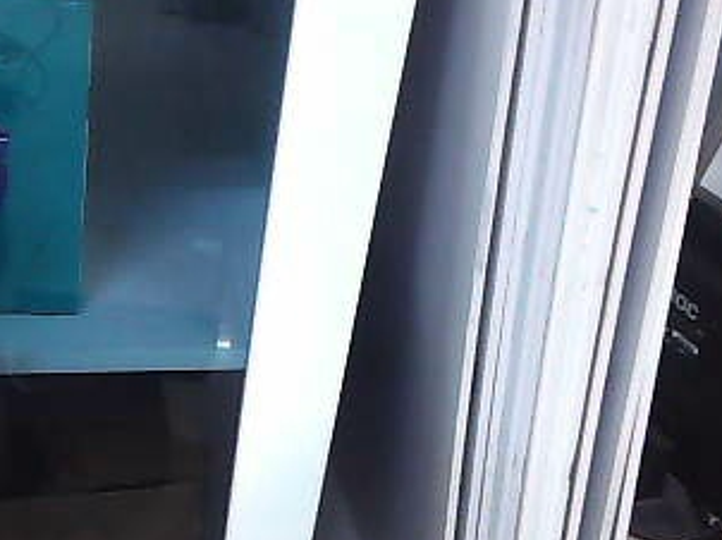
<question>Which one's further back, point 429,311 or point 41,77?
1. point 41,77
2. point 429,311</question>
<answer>2. point 429,311</answer>
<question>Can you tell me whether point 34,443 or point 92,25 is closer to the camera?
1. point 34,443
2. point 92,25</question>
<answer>2. point 92,25</answer>
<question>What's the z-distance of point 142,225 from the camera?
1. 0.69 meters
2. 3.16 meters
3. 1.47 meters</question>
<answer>1. 0.69 meters</answer>
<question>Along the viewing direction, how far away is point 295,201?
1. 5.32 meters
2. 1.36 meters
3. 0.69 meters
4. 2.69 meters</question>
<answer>3. 0.69 meters</answer>
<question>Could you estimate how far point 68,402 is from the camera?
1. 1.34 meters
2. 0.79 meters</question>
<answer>2. 0.79 meters</answer>
